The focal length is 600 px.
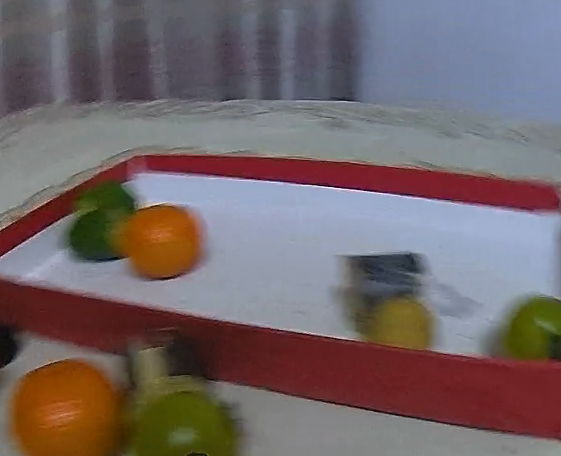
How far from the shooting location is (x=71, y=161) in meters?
0.583

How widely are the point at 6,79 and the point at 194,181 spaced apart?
0.802 m

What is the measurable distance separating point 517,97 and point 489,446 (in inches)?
44.01

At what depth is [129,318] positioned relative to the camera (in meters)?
0.242

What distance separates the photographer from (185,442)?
173 millimetres

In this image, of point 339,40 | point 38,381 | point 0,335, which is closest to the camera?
point 38,381

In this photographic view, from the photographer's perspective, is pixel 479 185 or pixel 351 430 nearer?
pixel 351 430

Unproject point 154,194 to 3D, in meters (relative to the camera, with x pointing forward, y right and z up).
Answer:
(0.440, -0.094, 0.026)

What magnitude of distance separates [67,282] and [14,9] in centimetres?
87.7

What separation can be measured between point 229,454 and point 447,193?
0.788 ft

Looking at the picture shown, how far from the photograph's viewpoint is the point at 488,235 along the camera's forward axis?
1.144 ft

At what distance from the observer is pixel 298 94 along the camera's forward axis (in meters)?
1.447

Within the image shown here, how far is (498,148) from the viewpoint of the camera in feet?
1.781

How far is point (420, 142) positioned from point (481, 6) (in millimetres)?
765

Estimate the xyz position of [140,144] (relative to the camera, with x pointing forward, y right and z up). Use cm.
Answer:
(61.3, -14.8, 8.8)

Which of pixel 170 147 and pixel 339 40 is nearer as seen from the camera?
pixel 170 147

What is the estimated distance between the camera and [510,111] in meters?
1.189

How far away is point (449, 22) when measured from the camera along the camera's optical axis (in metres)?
1.238

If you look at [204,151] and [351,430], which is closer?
[351,430]

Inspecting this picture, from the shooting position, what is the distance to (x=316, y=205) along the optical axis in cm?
39.6

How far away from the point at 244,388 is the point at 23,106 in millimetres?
986

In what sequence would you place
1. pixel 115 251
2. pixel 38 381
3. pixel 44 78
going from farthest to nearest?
pixel 44 78, pixel 115 251, pixel 38 381

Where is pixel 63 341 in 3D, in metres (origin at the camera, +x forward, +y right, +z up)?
(0.273, -0.106, -0.050)
